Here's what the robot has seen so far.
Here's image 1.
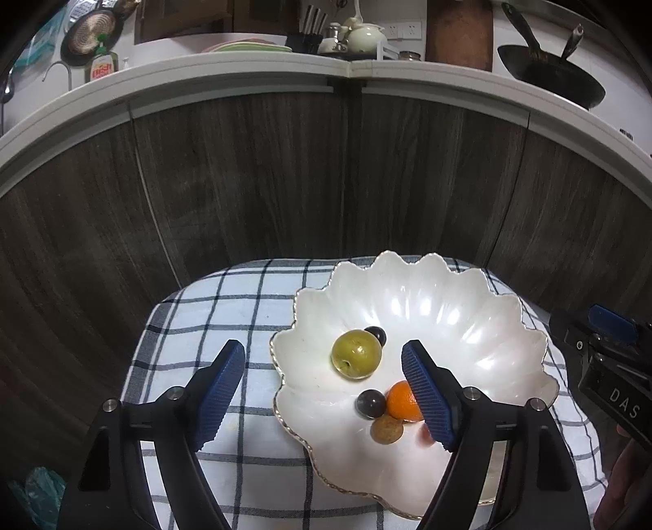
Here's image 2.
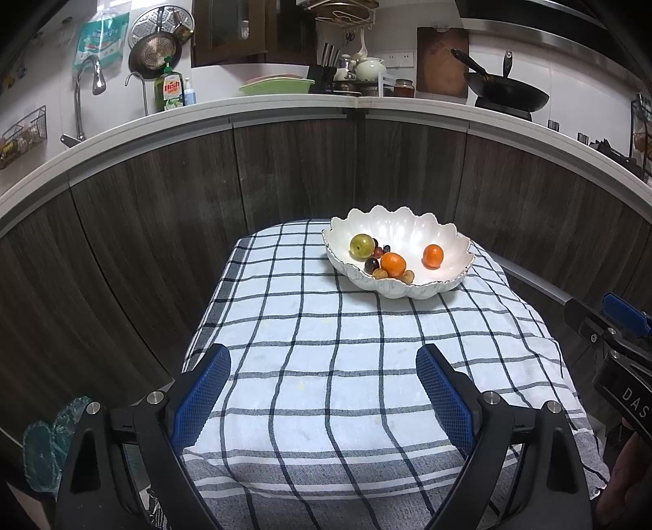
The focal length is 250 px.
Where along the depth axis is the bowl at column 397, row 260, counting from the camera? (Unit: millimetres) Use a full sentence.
The distance between the lens and the bowl at column 397, row 260 is 419 mm.

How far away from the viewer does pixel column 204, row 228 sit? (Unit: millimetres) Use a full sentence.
Looking through the camera, pixel column 204, row 228 is about 558 mm away.

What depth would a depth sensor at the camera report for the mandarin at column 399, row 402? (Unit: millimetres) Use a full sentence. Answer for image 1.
The estimated depth of the mandarin at column 399, row 402 from the camera is 185 mm.

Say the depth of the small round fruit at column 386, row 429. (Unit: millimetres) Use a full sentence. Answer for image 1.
Seen from the camera, the small round fruit at column 386, row 429 lies at a depth of 180 mm.

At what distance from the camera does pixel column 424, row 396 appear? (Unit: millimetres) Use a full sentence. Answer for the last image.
The distance from the camera to pixel column 424, row 396 is 259 mm.

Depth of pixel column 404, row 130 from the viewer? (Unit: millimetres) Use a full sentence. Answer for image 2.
The camera is separated from pixel column 404, row 130 by 626 mm.

